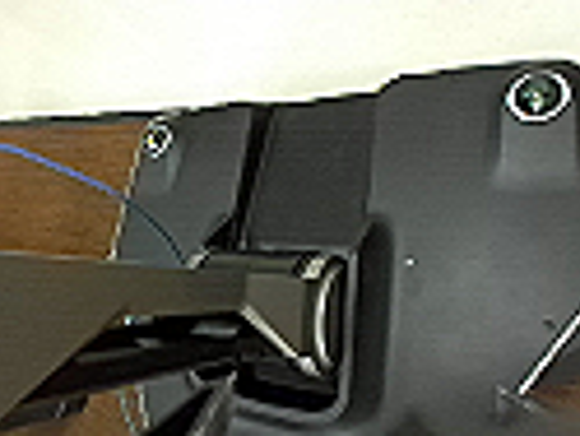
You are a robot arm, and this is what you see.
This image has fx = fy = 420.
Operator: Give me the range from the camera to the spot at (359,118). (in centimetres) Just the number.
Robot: 56
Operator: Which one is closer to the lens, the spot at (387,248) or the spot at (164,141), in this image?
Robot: spot at (387,248)
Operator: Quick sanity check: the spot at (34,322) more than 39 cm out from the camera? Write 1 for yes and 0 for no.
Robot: 0
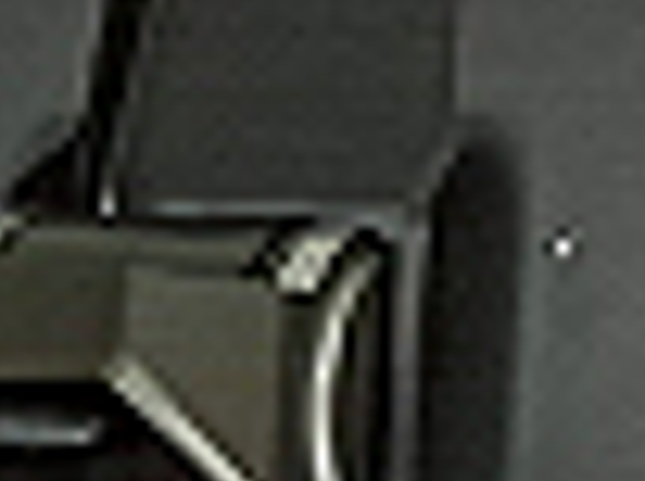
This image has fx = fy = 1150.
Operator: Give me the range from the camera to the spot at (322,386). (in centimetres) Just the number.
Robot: 41
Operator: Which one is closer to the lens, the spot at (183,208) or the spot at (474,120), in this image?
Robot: spot at (474,120)
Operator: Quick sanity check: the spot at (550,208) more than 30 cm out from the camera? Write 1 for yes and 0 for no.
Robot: 1
